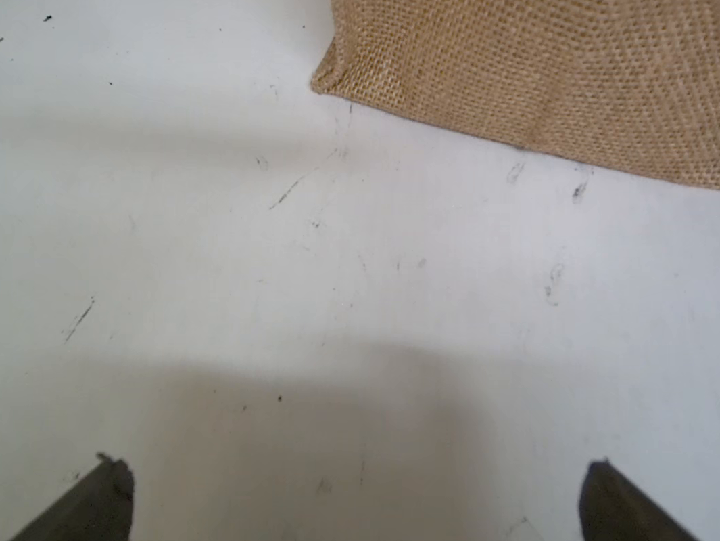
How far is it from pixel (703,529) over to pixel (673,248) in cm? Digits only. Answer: 8
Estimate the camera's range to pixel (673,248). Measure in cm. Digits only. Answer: 16
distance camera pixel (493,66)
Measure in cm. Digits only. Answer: 15
